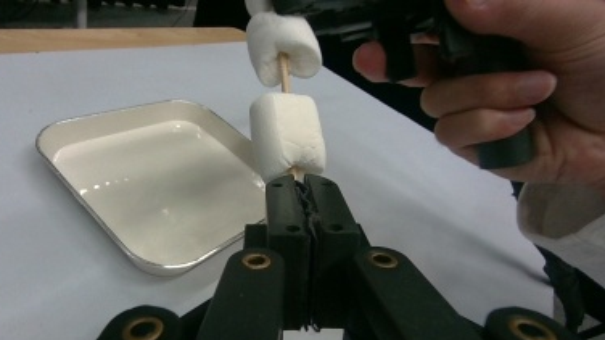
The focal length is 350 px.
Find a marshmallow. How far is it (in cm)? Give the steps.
Position in the image: (279, 34)
Endpoints: (249, 54), (314, 37)
Span in the image = sqrt((314 - 249)^2 + (54 - 37)^2) = 67 px
Actual span: about 3.0 cm
Depth = focal length * actual span / span in the image = 350 * 3.0 / 67 = 15.7 cm
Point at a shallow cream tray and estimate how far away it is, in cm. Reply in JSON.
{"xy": [153, 161], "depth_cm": 27.6}
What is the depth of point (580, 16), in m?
0.14
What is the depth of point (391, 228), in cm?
31.5
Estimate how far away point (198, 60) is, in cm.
44.8
